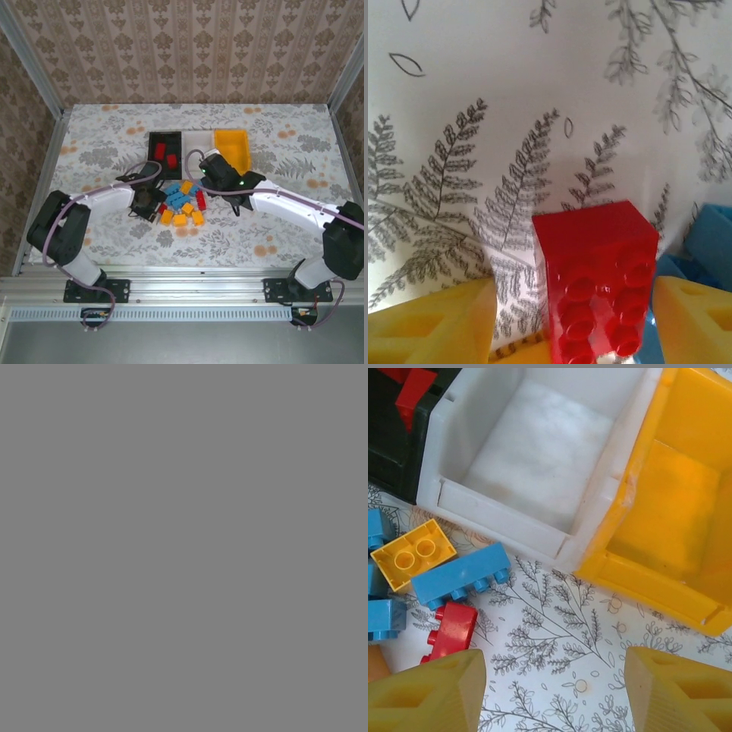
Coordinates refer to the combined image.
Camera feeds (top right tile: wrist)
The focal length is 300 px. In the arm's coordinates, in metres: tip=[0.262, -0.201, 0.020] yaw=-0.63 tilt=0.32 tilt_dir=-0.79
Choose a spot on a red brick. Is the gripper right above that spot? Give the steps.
Red brick: at (595, 280)
Where the gripper would land: (574, 290)
Gap right in the picture: about 0.003 m
Gap up in the picture: about 0.015 m
Picture right, in the arm's axes = (cos(yaw), sin(yaw)) = (cos(-0.63), sin(-0.63)) = (0.808, -0.589)
Picture up, in the arm's axes = (-sin(yaw), cos(yaw)) = (0.589, 0.808)
Move = gap right * picture right + gap up * picture up = 0.003 * (0.808, -0.589) + 0.015 * (0.589, 0.808) = (0.011, 0.010) m
New position = tip + move = (0.262, -0.201) + (0.011, 0.010) = (0.273, -0.191) m
Distance to move = sqrt(0.011^2 + 0.010^2) = 0.015 m
Lined up (within 0.02 m)? 0.015 < 0.02, so yes
